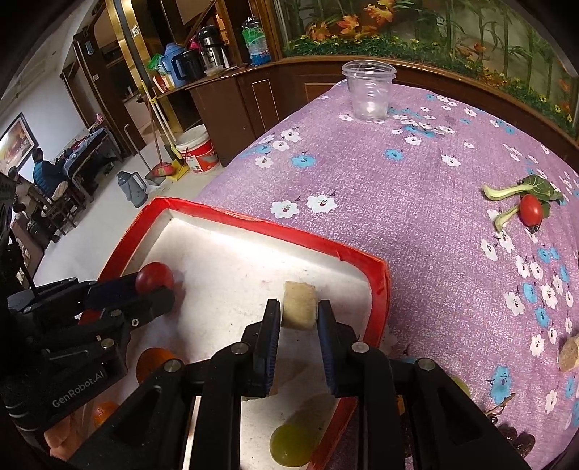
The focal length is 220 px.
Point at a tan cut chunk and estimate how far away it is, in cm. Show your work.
Pixel: (299, 302)
Edge pixels: (298, 329), (301, 282)
Span in the image = √((301 − 298)² + (329 − 282)²) = 47 px
True span ≈ 2.7 cm
Depth = focal length × true span ÷ span in the image = 220 × 2.7 ÷ 47 = 12.6 cm
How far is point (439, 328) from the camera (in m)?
0.118
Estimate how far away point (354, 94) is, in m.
0.252
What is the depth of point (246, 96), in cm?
103.2
